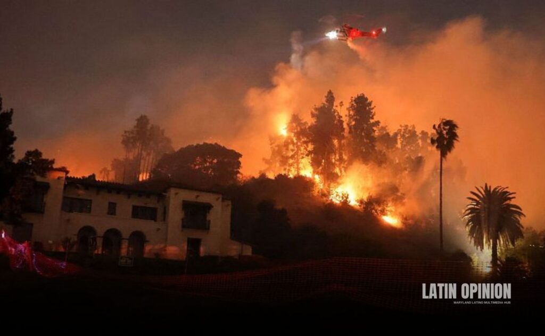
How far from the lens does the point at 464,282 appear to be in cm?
2216

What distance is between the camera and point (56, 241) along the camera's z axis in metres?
40.7

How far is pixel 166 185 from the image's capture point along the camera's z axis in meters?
48.1

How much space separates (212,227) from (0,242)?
21.3 metres

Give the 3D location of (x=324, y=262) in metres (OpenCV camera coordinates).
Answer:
(2.51, 4.53, 22.73)

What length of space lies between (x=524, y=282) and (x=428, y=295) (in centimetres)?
397

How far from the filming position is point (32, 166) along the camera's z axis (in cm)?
3375

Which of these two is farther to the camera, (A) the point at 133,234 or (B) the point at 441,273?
(A) the point at 133,234

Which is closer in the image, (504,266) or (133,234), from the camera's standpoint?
(504,266)

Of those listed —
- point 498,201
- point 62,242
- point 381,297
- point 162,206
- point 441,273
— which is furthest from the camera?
point 498,201

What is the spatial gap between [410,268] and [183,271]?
1708cm

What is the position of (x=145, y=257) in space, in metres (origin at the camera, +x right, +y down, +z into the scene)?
(-10.62, 7.47, 39.50)

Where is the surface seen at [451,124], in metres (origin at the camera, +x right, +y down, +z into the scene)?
(21.95, -5.32, 58.09)

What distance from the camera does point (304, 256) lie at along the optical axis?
49.6 m

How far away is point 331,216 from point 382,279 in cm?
4994

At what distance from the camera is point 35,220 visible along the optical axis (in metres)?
40.2

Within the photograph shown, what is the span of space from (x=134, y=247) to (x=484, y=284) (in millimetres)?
33110

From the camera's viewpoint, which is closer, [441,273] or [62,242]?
[441,273]

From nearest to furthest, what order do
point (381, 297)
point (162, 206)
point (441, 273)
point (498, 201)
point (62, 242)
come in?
point (381, 297) → point (441, 273) → point (62, 242) → point (162, 206) → point (498, 201)

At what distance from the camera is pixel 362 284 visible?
22.7 metres

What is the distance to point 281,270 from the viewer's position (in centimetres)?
2412

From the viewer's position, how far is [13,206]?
106ft

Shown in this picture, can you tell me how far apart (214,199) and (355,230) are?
29153 millimetres
